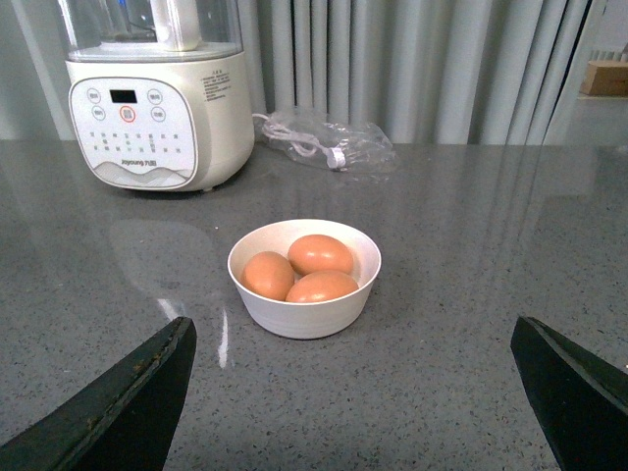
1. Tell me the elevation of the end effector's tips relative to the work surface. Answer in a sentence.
The fingertips are 143 mm off the work surface.
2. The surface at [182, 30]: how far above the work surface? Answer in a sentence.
The surface at [182, 30] is 196 mm above the work surface.
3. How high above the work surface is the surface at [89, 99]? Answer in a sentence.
The surface at [89, 99] is 130 mm above the work surface.
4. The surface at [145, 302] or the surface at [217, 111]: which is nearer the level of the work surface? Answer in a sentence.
The one that's lower is the surface at [145, 302].
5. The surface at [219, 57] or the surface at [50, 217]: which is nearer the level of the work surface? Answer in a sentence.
Of the surface at [219, 57] and the surface at [50, 217], the surface at [50, 217] is lower.
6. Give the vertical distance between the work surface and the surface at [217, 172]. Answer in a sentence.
Relative to the work surface, the height of the surface at [217, 172] is 34 mm.
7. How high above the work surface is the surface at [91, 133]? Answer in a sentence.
The surface at [91, 133] is 91 mm above the work surface.
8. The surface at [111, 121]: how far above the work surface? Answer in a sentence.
Measured up from the work surface, the surface at [111, 121] is at 106 mm.
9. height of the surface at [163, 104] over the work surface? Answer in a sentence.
The surface at [163, 104] is 125 mm above the work surface.
